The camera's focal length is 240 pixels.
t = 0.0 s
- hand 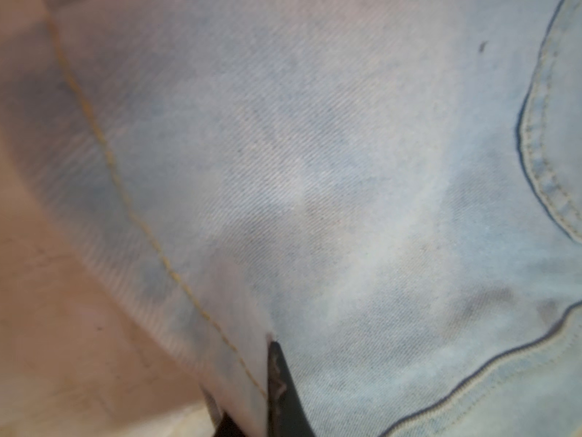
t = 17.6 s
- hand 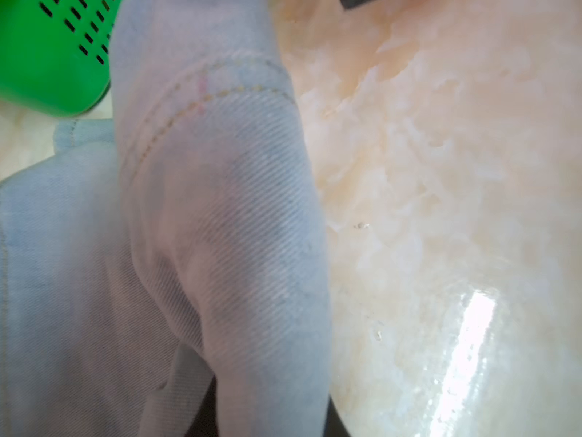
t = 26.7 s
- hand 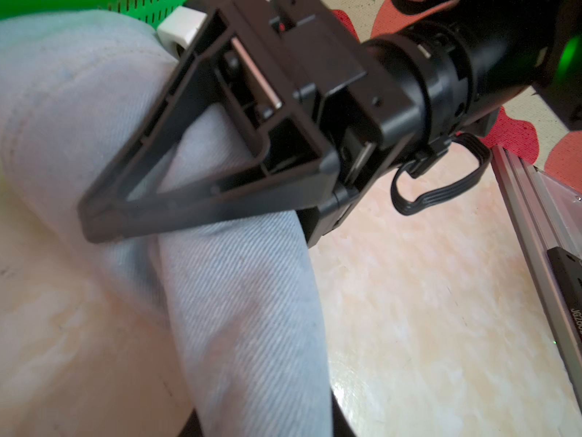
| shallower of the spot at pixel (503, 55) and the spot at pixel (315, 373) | The spot at pixel (315, 373). |
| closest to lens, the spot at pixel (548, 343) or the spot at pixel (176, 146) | The spot at pixel (176, 146). |
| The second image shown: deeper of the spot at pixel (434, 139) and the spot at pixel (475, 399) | The spot at pixel (434, 139). |
